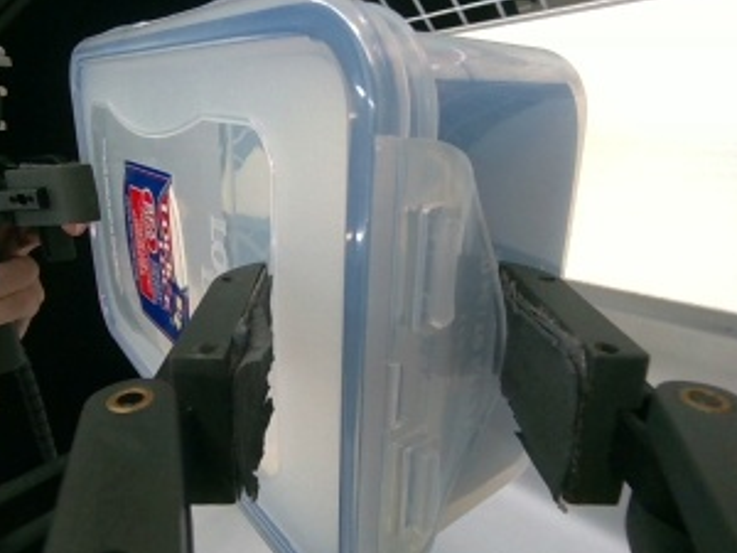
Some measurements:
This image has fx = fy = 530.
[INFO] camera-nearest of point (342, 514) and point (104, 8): Point (342, 514).
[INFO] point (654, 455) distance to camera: 2.7 in.
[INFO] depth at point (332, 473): 3.7 in.
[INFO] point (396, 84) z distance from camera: 3.0 in.
